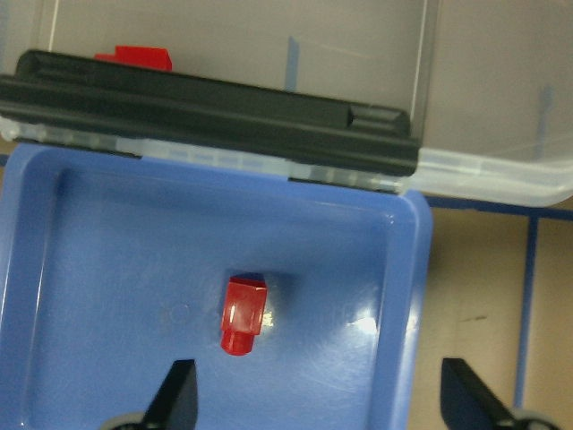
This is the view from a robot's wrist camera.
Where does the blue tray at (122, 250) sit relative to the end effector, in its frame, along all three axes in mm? left 148 millimetres; up 12 millimetres; forward 178 millimetres
